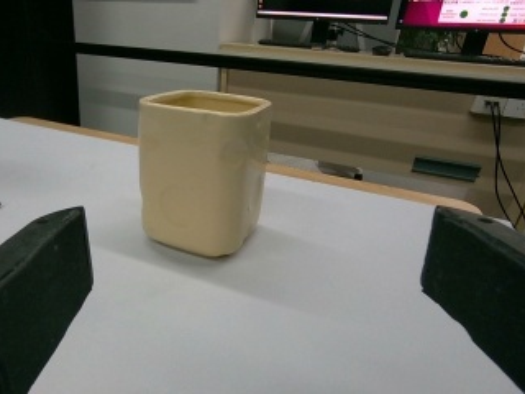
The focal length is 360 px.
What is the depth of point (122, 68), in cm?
165.7
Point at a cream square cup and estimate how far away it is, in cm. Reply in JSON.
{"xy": [204, 127], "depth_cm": 21.9}
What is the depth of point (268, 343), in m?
0.19
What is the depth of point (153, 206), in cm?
26.0
